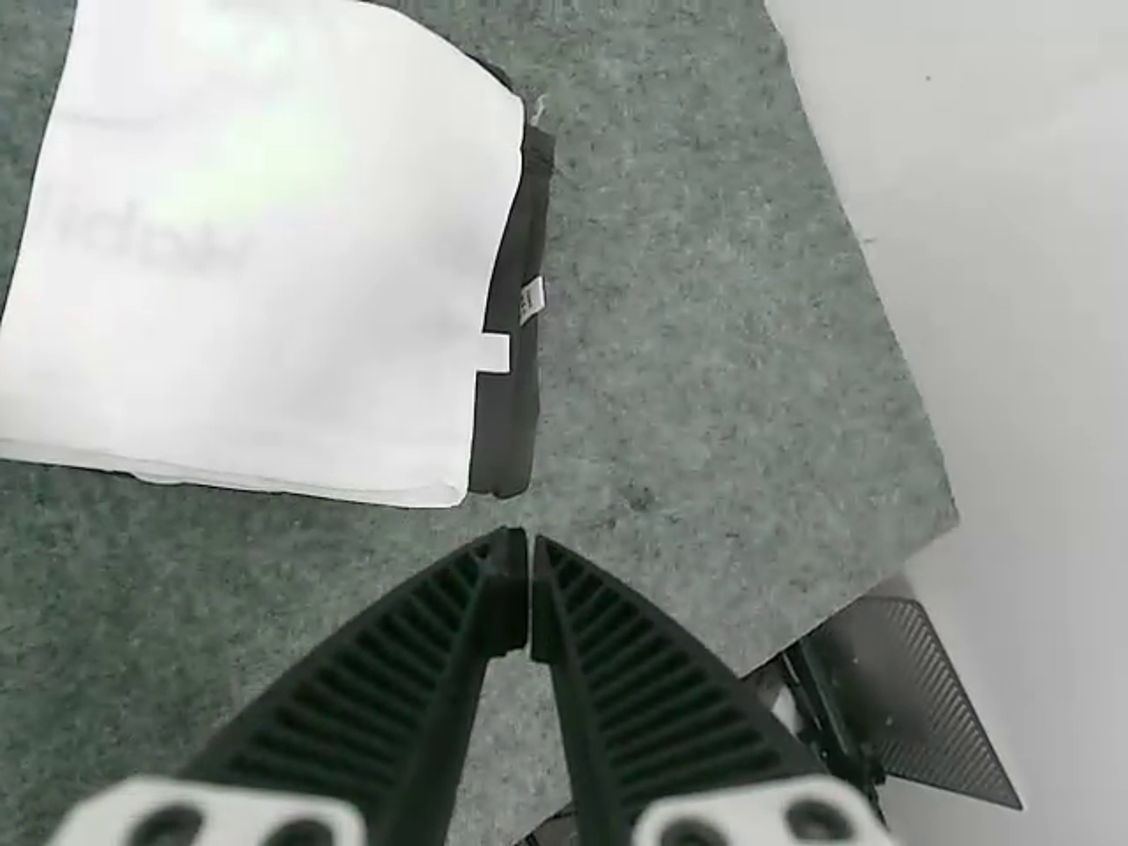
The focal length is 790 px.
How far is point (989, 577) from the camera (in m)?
0.61
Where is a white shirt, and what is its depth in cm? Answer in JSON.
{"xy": [263, 247], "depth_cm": 25.9}
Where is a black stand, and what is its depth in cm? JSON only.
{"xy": [901, 704], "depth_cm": 86.1}
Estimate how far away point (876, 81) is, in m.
0.42
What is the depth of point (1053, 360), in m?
0.42
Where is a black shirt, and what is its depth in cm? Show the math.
Location: (508, 379)
Edge pixels: (499, 498), (528, 125)
Size in pixels = sqrt((528 - 499)^2 + (498 - 125)^2) = 374 px
Actual size ≈ 14.2 cm
Distance from the camera = focal length * actual size / size in pixels = 790 * 14.2 / 374 = 30.0 cm
